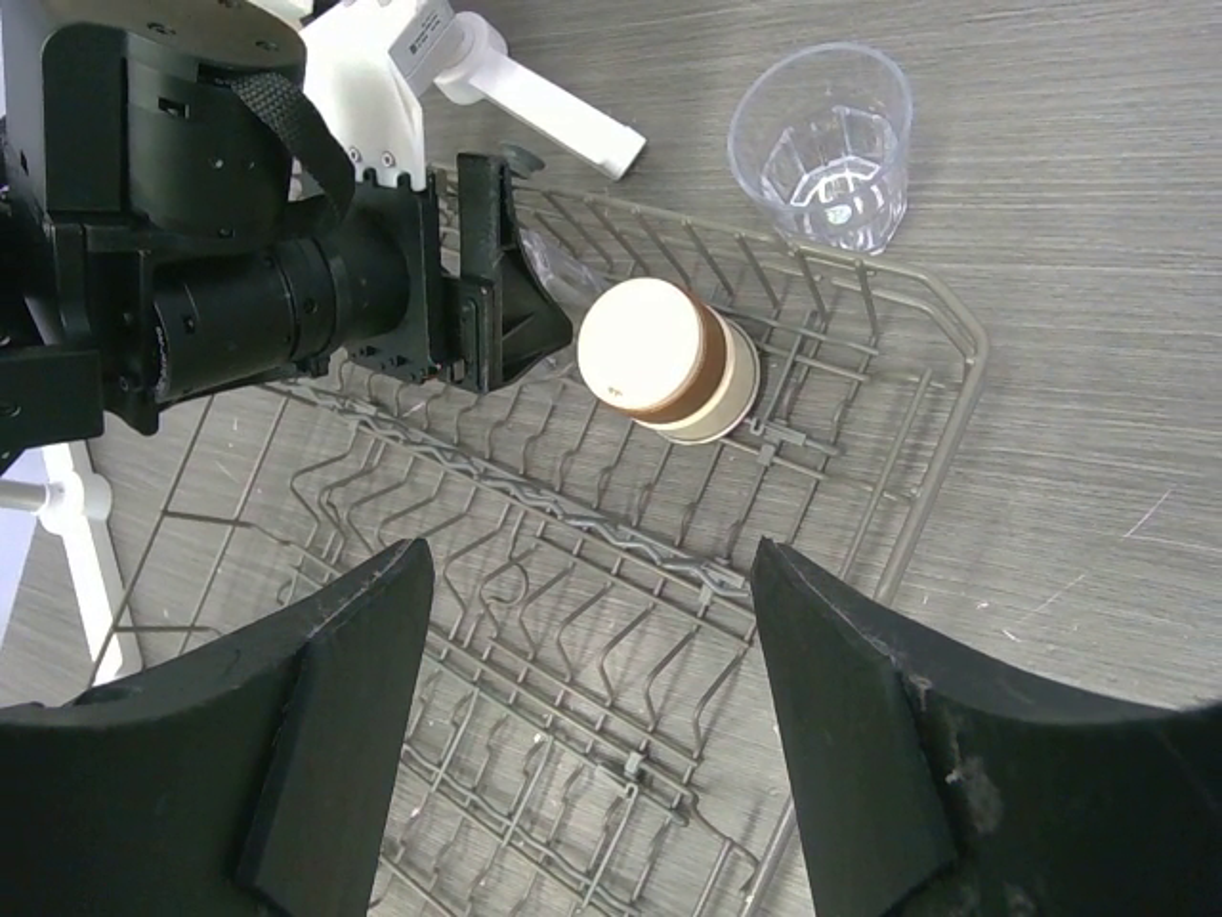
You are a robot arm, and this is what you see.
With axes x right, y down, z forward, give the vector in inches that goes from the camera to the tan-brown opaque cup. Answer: (1.4, -1.8, 13.8)
